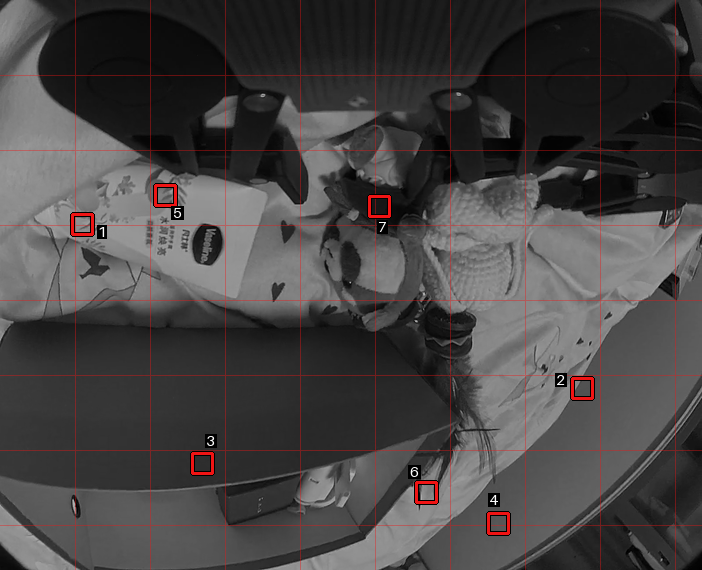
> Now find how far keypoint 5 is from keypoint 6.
Approximately 43.4 cm.
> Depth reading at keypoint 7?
Approximately 14.3 cm.
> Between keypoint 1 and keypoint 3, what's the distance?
Approximately 11.8 cm.
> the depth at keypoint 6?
Approximately 35.6 cm.
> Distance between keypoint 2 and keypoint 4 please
Approximately 82.7 cm.
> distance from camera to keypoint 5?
Approximately 10.8 cm.
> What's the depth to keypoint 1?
Approximately 10.2 cm.
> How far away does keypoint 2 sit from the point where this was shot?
Approximately 104.9 cm.
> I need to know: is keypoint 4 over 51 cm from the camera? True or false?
True.
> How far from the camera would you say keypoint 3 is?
Approximately 11.8 cm.
